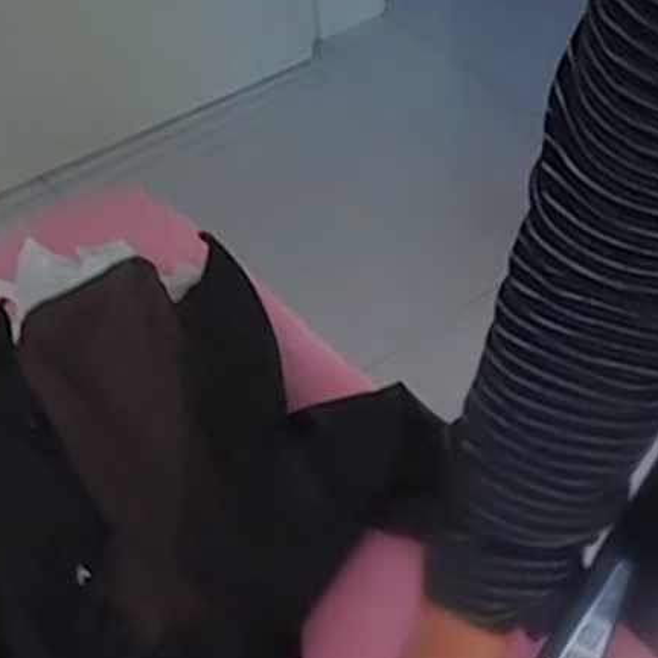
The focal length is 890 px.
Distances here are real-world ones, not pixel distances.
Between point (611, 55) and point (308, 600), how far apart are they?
0.421 metres

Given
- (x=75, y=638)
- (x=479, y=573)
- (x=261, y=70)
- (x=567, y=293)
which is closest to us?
(x=567, y=293)

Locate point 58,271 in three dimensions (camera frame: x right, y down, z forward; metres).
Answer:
(-0.183, -0.034, 0.649)

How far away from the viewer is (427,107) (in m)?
2.204

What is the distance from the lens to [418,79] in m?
2.159

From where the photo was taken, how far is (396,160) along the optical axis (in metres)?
2.196

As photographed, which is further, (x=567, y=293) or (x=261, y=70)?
(x=261, y=70)

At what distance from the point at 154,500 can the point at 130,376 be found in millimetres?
91

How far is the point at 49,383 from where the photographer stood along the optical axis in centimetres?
63.5

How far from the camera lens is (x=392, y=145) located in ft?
7.138

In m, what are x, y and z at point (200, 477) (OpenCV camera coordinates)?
(-0.088, 0.104, 0.615)

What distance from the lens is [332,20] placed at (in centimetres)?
191.2

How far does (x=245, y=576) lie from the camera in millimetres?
592

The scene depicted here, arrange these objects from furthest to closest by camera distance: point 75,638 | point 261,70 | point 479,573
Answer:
point 261,70
point 75,638
point 479,573

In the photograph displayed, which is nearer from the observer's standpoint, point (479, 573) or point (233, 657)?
point (479, 573)

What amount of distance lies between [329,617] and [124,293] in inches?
10.83

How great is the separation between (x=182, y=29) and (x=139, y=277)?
1143mm

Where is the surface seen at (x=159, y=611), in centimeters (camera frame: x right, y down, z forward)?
(-11.2, 18.6, 57.2)

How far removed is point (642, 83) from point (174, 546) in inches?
17.12

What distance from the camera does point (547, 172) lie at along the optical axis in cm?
32.4

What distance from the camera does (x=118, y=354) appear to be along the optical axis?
648mm

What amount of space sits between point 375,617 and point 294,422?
0.525 ft
